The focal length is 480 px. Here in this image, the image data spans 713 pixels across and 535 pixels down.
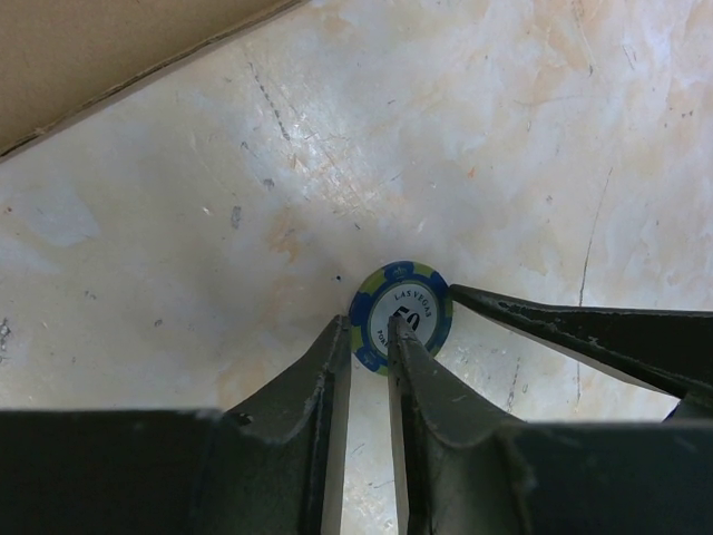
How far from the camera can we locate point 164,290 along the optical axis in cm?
12.8

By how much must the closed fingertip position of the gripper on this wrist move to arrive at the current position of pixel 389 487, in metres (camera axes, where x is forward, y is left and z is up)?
(0.027, -0.008, -0.062)

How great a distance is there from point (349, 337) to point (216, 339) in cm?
3.9

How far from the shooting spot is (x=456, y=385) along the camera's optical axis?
9.3cm

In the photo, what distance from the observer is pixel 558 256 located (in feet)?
0.626

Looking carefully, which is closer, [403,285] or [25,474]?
[25,474]

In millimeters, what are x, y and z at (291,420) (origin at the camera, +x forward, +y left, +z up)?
(74, 10, -24)

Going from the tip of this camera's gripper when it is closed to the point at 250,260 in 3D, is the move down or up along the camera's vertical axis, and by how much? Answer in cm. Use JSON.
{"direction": "up", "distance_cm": 2.1}

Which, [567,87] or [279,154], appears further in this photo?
[567,87]

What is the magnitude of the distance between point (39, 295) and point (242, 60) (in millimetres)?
77

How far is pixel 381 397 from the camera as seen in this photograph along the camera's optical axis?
167 mm

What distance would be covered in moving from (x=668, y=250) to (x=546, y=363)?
8.7cm

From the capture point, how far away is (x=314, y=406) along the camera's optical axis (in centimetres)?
8.1

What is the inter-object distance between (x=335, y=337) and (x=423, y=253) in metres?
0.053

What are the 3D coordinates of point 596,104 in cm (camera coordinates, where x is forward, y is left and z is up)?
(18.4, -9.3, 6.3)

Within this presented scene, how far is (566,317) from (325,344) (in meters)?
0.063

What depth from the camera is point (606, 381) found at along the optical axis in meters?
0.222

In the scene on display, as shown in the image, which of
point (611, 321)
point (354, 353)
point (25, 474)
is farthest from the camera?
point (354, 353)

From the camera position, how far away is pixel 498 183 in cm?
17.0

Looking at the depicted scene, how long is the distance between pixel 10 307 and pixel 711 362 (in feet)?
0.502

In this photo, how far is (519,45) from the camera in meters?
0.162

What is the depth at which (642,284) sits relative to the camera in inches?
8.62

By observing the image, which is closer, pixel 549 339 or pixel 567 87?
pixel 549 339

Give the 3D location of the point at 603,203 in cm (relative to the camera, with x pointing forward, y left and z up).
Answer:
(19.6, -10.3, 2.7)

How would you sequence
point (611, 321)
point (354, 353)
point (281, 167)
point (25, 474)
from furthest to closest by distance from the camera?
point (354, 353) → point (281, 167) → point (611, 321) → point (25, 474)

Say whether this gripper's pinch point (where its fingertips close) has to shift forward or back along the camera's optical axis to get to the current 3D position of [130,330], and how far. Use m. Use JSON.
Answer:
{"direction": "back", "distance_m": 0.022}

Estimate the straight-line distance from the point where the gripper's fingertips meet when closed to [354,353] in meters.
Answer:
0.012
